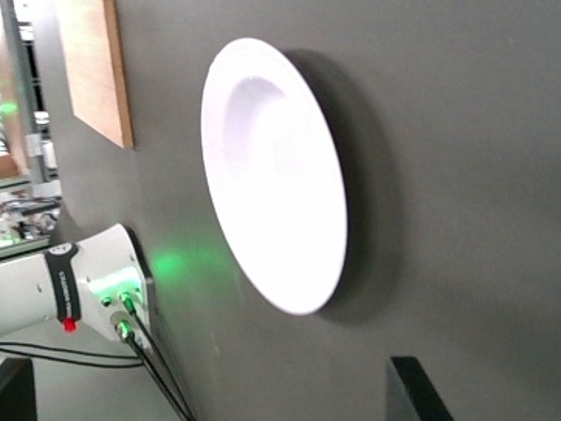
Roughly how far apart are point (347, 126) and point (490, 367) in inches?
6.92

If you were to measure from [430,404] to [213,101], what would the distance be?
43.1 cm

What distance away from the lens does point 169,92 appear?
69.7 cm

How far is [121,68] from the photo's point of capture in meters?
0.838

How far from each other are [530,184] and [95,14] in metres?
0.725

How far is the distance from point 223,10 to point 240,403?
0.459 metres

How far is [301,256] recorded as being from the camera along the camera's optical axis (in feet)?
1.571

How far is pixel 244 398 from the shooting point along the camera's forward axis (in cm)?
72.4

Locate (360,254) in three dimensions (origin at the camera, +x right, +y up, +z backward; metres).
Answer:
(0.057, -0.031, -0.444)

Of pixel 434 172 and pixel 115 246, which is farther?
pixel 115 246

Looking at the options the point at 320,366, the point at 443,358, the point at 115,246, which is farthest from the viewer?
the point at 115,246

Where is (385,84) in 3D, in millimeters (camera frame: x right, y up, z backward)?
(65, 79, -374)

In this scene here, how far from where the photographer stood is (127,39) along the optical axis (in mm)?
786

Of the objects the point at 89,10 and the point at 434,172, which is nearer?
the point at 434,172

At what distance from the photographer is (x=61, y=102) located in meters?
1.281

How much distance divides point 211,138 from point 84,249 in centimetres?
51.6

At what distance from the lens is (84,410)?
939 millimetres

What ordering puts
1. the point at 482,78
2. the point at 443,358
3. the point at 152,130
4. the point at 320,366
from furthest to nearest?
the point at 152,130, the point at 320,366, the point at 443,358, the point at 482,78

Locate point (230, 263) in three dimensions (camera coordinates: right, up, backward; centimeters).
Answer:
(-5.6, -5.7, -66.0)

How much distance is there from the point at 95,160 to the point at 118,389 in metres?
0.417

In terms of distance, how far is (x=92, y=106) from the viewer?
39.06 inches

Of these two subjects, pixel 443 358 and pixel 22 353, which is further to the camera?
pixel 22 353

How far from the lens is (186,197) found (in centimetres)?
72.9
